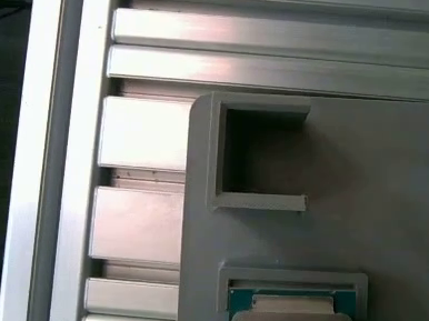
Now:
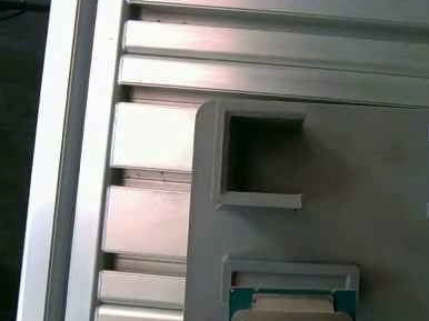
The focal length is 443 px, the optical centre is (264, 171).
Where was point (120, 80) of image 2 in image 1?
[109, 72]
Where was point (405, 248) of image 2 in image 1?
[416, 253]
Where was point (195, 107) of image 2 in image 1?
[189, 101]
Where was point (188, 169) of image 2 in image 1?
[181, 168]
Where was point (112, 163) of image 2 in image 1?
[100, 162]
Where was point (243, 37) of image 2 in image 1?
[242, 26]
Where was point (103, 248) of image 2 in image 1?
[90, 253]
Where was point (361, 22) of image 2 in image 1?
[369, 10]
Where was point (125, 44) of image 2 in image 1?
[114, 34]
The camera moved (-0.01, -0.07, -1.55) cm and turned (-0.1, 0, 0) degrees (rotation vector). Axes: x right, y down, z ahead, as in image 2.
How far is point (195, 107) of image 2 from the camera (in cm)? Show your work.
Match in image 1: (189, 101)
Lens distortion: small
Without the rotation = (189, 101) rotated by (0.1, 0, 0) degrees = (189, 100)
Parallax in y = 100 - 107 = -7 px, too small to triangulate
Depth by eye: about 21.2 cm
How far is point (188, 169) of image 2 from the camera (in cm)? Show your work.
Match in image 1: (181, 168)
Lens distortion: small
Without the rotation = (181, 168) rotated by (0.1, 0, 0) degrees = (181, 167)
Parallax in x = 181 - 188 = -7 px, too small to triangulate
Depth by eye: about 20.8 cm
